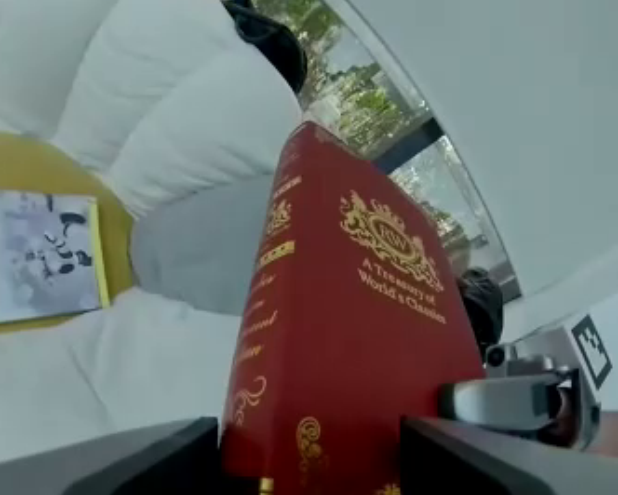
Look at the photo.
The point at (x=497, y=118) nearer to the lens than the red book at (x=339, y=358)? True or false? False
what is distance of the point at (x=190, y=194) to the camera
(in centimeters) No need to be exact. About 46 cm
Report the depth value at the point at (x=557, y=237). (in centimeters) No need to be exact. About 95 cm
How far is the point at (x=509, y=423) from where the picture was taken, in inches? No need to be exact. About 4 in
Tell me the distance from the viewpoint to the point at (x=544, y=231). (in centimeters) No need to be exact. About 94 cm
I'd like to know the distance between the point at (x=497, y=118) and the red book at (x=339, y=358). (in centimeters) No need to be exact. About 101 cm
